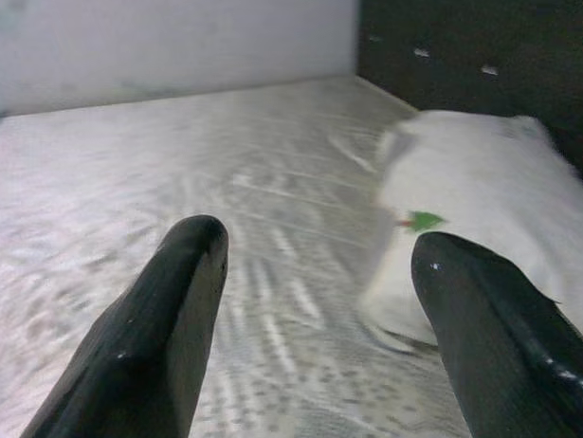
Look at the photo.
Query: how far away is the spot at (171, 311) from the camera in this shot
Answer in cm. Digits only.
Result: 6
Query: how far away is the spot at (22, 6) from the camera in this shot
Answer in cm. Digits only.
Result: 114
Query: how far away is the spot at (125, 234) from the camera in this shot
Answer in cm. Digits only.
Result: 72
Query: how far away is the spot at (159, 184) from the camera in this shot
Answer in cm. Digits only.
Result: 86
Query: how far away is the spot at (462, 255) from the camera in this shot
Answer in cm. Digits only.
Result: 8
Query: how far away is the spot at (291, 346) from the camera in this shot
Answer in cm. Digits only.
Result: 50
